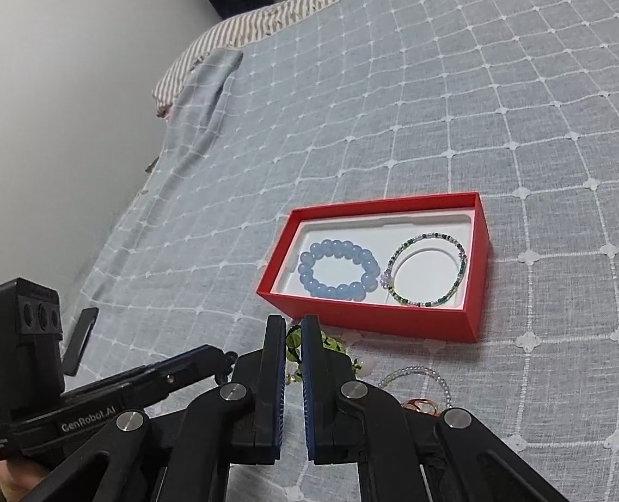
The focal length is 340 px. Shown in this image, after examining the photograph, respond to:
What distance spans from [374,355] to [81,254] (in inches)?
65.46

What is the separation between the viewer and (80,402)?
0.137 metres

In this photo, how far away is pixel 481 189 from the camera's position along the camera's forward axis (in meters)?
0.286

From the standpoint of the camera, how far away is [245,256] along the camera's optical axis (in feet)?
1.402

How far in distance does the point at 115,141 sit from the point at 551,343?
6.401 ft

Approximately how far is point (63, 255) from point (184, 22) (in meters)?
1.784

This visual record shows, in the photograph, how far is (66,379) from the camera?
1.723ft

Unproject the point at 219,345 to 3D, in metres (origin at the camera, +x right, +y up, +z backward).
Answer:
(-0.099, -0.105, -0.352)

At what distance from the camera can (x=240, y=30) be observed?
89.9cm

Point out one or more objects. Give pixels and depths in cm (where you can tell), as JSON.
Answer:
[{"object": "wall", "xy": [5, 117]}, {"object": "red box", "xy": [374, 318], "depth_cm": 23.8}, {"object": "clear bead bracelet", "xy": [419, 371]}, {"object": "thin multicoloured bead bracelet", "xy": [426, 268]}, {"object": "blue bead bracelet", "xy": [336, 272]}, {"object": "green bead bracelet", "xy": [332, 344]}]

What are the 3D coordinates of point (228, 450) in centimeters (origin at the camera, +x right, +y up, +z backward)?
(-1.8, -4.7, -6.7)

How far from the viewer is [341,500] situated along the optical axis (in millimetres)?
187

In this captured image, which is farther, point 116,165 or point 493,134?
point 116,165

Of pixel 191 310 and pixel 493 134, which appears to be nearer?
pixel 493 134

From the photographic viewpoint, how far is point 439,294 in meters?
0.218

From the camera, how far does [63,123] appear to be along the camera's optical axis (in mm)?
1282

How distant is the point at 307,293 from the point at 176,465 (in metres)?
0.232

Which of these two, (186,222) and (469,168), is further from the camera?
(186,222)
